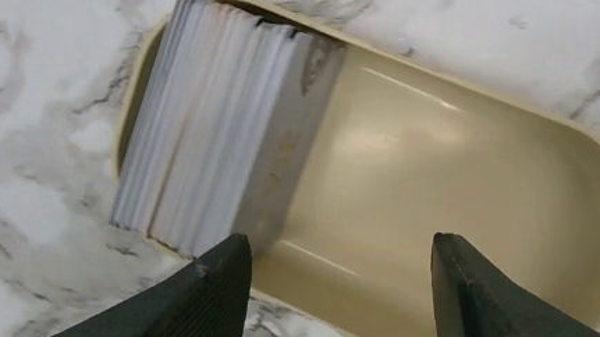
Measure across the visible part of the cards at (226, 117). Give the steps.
Physical size ≈ 8.5 cm
Edge pixels: (176, 252), (264, 18)
Size in the image = √((264 - 176)² + (252 - 18)²) = 250 px
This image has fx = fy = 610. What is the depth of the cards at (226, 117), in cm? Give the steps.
Depth = focal length · physical size / size in the image = 610 · 8.5 / 250 = 20.7 cm
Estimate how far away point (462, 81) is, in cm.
22.4
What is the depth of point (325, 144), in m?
0.26
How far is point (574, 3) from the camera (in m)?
0.23
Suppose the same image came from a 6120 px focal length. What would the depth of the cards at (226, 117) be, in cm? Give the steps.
Depth = focal length · physical size / size in the image = 6120 · 8.5 / 250 = 208.1 cm
